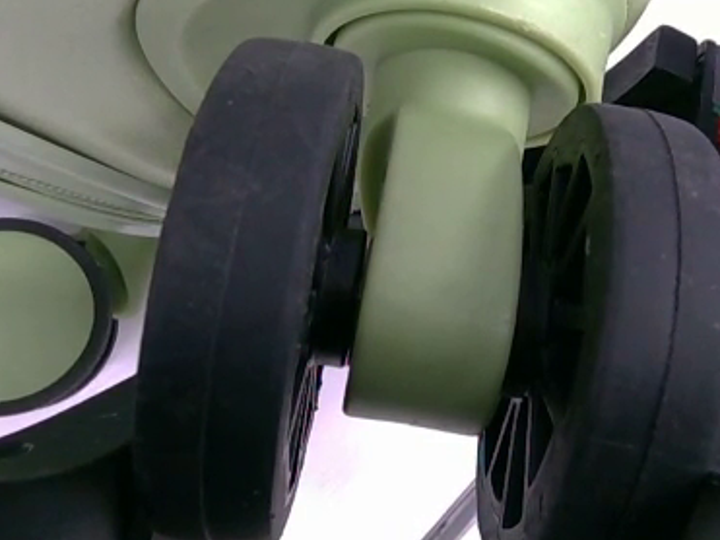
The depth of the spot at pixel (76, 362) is 240 mm.
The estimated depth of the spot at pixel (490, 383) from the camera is 82 mm.
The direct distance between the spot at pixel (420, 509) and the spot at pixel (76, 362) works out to 176 mm.
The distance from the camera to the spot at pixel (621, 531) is 72 mm.
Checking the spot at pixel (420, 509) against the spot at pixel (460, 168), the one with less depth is the spot at pixel (460, 168).
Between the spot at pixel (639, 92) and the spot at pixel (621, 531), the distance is 137 mm.
